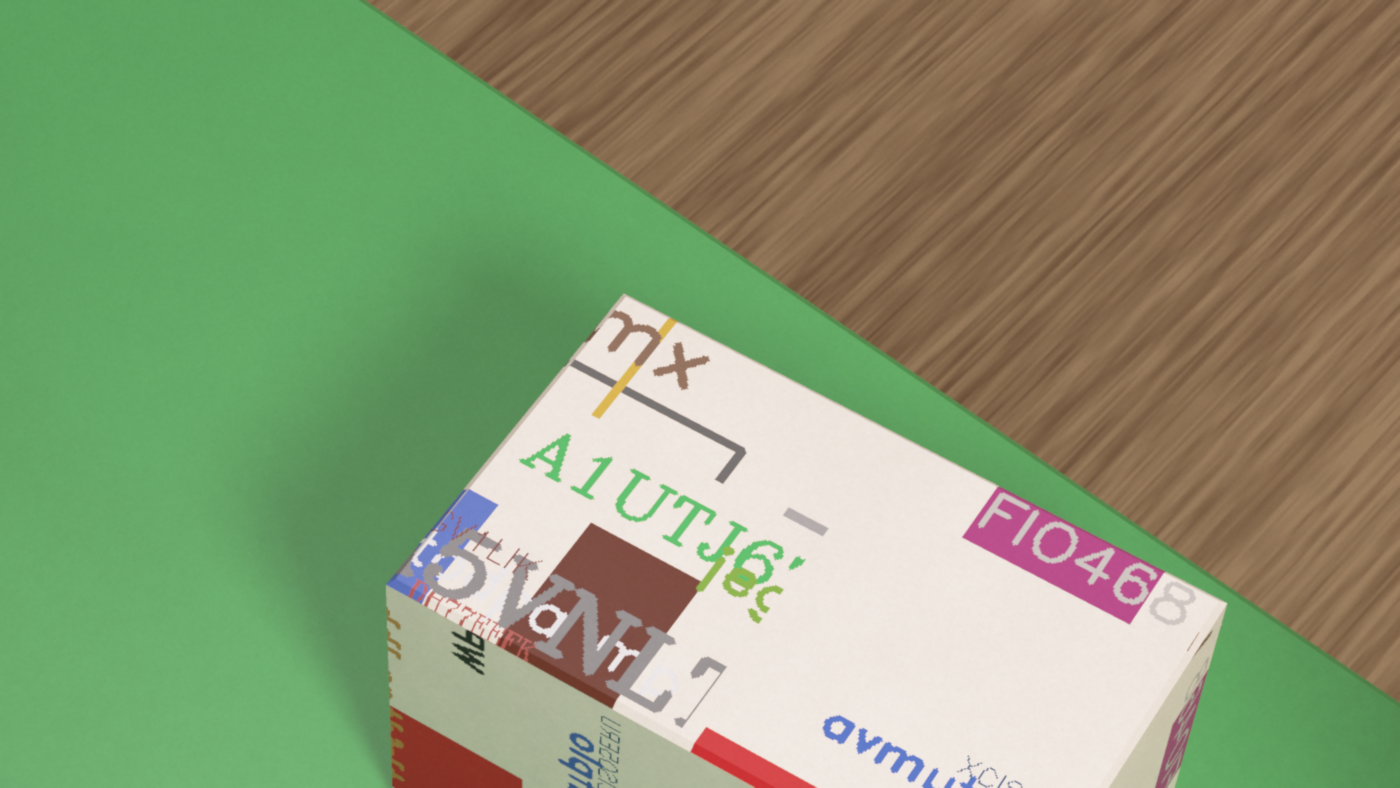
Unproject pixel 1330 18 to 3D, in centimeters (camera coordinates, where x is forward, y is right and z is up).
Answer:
(143.6, 23.9, 14.2)

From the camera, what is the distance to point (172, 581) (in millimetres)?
474

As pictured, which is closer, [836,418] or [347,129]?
[836,418]

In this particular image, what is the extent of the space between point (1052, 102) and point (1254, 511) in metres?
0.193

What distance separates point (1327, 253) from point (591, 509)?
38.25 inches

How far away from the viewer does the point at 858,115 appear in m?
1.396

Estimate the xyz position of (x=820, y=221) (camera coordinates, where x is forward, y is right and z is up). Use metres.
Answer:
(1.364, 0.043, 0.062)

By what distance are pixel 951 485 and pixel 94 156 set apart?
0.145 meters

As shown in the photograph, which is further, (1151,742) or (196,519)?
(196,519)

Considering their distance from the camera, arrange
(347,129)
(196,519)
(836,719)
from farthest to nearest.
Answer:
(347,129) → (196,519) → (836,719)

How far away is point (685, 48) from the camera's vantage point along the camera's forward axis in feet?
4.630

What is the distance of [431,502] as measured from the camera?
483 mm

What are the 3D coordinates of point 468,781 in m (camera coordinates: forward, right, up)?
(0.443, -0.027, -0.045)

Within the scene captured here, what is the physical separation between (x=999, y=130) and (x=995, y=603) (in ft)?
3.225

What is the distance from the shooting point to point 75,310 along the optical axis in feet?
1.638

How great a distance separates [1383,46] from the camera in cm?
142.9

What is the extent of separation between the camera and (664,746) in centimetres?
41.2

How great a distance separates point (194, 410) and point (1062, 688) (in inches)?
5.21

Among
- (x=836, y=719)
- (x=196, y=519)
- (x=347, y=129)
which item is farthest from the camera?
(x=347, y=129)

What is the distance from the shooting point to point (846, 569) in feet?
1.390

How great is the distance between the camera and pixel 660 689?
1.355 ft

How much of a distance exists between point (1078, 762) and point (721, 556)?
0.046 meters

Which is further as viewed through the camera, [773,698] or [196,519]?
[196,519]
